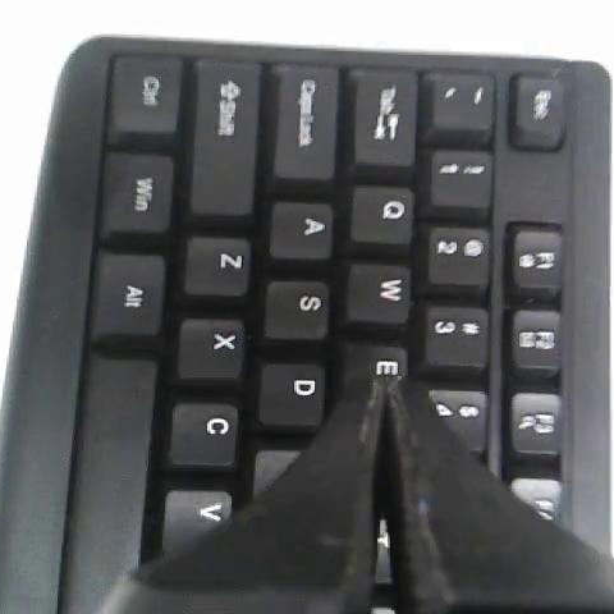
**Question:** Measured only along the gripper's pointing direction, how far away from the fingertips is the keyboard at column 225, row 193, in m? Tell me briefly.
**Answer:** 0.047 m from the fingertips.

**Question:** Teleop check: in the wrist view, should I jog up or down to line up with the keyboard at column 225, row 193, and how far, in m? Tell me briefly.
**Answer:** Move 0.041 m up.

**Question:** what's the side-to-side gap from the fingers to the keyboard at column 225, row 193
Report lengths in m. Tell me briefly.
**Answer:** About 0.037 m left.

